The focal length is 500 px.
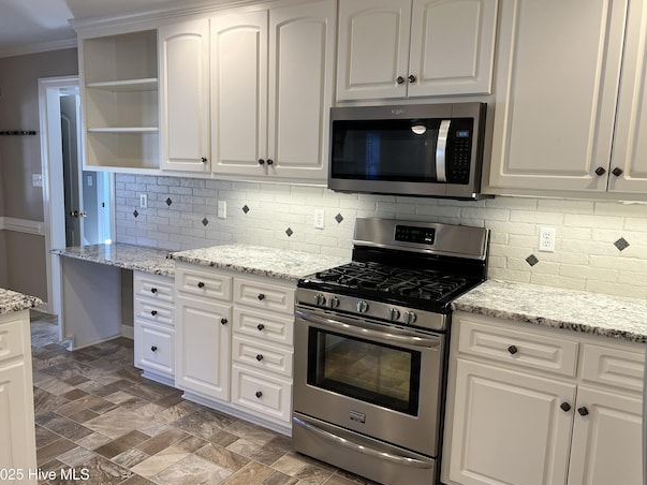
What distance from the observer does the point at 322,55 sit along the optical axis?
103 inches

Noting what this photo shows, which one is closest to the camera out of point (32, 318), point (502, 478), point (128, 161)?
point (502, 478)

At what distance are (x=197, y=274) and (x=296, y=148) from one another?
0.92 m

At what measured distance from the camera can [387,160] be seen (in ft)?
8.02

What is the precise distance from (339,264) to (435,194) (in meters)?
0.78

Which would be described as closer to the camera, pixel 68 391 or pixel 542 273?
pixel 542 273

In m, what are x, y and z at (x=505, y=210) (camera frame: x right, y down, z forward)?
(0.92, -0.16, 2.53)

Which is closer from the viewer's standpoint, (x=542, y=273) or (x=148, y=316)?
(x=542, y=273)

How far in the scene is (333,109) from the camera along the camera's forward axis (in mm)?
2558

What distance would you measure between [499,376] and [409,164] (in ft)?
3.36

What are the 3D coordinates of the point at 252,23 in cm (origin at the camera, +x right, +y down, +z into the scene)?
(-40, -124, 282)

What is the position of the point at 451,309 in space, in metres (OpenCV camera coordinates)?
(0.54, 0.28, 2.11)

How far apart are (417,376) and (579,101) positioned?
1.33 meters

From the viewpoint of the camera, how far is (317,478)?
2.42 meters

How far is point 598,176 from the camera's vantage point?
6.72 ft

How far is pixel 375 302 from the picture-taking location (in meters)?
2.21

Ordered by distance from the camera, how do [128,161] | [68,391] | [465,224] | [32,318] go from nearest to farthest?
[465,224] → [68,391] → [128,161] → [32,318]

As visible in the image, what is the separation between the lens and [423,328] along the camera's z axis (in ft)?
6.98

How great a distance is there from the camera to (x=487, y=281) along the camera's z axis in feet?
8.33

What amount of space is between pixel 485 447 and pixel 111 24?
135 inches

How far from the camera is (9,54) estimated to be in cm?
461

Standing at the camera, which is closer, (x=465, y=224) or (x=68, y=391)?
(x=465, y=224)

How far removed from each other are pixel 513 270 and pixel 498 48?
42.1 inches
